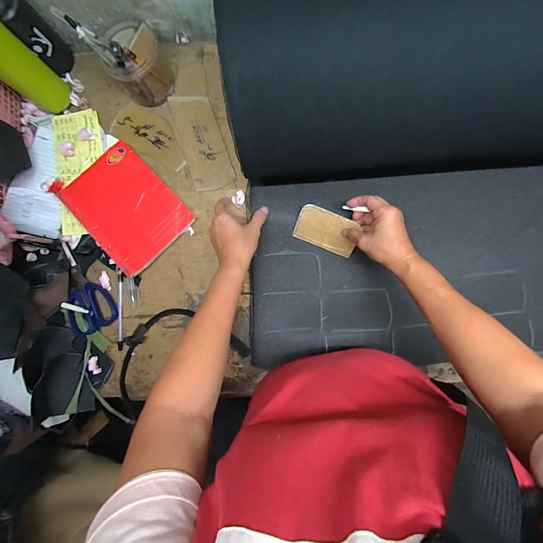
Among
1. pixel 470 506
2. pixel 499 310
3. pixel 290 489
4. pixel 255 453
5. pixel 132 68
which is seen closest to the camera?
pixel 470 506

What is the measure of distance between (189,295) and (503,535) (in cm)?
43.1

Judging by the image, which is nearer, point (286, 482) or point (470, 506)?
point (470, 506)

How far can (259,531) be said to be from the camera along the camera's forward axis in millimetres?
165

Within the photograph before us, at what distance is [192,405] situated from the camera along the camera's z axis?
295 millimetres

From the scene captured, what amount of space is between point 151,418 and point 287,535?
173mm

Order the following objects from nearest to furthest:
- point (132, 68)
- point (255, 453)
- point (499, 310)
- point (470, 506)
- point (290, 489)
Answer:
point (470, 506)
point (290, 489)
point (255, 453)
point (132, 68)
point (499, 310)

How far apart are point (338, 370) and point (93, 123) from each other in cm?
56.4

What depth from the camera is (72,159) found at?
0.48 metres

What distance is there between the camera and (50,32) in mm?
451

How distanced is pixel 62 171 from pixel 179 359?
0.42 metres

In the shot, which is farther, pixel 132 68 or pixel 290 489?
pixel 132 68

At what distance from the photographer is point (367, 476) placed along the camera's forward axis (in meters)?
0.19

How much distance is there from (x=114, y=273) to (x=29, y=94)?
1.025ft

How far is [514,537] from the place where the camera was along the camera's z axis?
0.14 metres

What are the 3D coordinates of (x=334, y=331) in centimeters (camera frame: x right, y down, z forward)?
(10.1, 9.6, 44.5)

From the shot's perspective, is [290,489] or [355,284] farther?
[355,284]

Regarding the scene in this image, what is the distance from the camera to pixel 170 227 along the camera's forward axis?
46.2 centimetres

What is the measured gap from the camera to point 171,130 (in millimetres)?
485

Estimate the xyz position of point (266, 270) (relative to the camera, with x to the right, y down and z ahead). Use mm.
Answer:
(-8, -1, 465)

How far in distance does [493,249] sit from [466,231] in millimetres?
50

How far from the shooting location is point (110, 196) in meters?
0.47

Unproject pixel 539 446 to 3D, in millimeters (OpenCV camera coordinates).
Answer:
(216, 141, 223)
